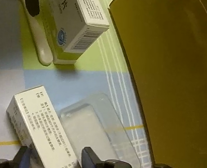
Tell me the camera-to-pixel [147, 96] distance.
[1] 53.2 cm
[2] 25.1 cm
2
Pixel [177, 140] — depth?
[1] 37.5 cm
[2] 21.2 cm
2
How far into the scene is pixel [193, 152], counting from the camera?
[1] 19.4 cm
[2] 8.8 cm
1
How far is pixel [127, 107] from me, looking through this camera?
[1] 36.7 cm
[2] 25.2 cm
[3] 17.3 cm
2
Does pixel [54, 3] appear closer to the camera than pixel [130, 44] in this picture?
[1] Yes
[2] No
1
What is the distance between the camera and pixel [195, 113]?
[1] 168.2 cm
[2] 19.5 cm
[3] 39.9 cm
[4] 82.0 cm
2
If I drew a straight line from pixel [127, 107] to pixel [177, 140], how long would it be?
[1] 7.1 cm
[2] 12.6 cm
1
